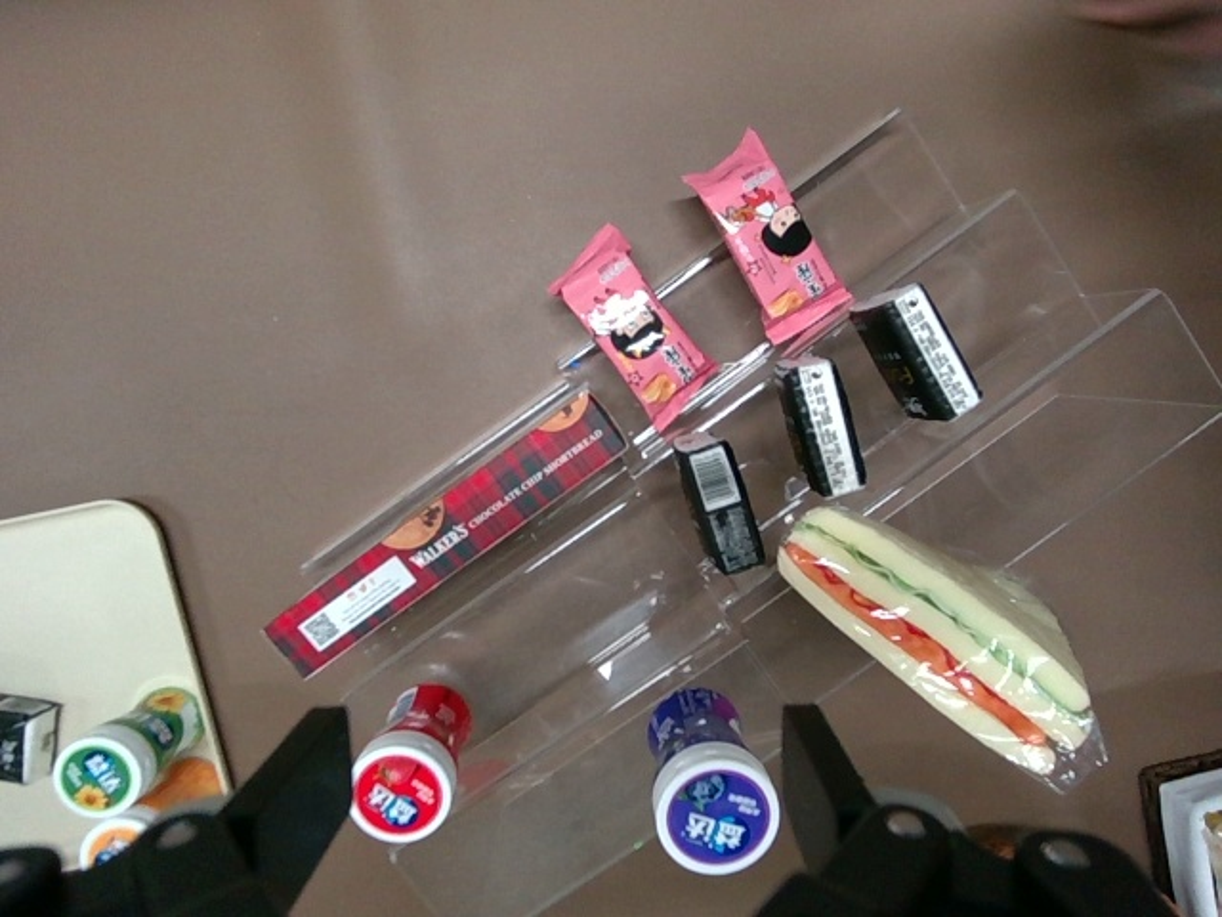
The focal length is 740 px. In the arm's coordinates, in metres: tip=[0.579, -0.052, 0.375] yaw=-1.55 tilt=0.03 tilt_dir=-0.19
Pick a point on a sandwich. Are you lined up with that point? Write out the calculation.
Sandwich: at (951, 625)
Spot straight below the gripper: (605, 482)
Error right in the image ≈ 0.157 m
Error up in the image ≈ -0.041 m
Image right, in the arm's axes = (cos(yaw), sin(yaw)) = (cos(-1.55), sin(-1.55)) = (0.021, -1.000)
Image up, in the arm's axes = (-sin(yaw), cos(yaw)) = (1.000, 0.021)
Move = error right × image right + error up × image up = 0.157 × (0.021, -1.000) + (-0.041) × (1.000, 0.021) = (-0.038, -0.158) m
Target = tip + move = (0.579, -0.052) + (-0.038, -0.158) = (0.541, -0.210) m
Distance to move = √((-0.038)² + (-0.158)²) = 0.163 m
Lined up (within 0.02 m)? 0.163 ≥ 0.02, so no
